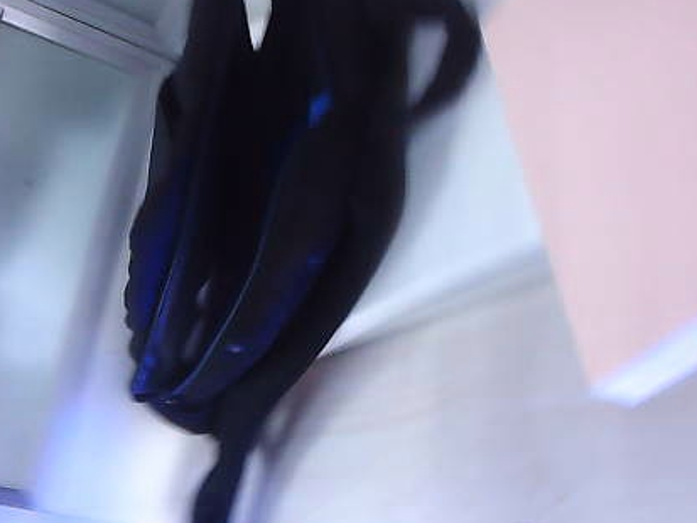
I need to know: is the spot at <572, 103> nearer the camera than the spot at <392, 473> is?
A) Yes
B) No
A) Yes
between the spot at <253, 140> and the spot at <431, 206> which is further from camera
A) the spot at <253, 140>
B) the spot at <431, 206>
A) the spot at <253, 140>
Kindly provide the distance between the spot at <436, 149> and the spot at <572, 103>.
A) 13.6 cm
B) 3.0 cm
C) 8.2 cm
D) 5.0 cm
A) 13.6 cm
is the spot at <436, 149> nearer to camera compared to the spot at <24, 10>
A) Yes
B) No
A) Yes
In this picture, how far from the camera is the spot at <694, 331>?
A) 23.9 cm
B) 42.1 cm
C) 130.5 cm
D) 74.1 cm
A) 23.9 cm
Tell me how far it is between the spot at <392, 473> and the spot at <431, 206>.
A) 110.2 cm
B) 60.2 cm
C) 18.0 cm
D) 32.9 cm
C) 18.0 cm
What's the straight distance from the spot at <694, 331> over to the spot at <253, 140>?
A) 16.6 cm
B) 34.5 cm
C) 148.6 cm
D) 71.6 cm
B) 34.5 cm
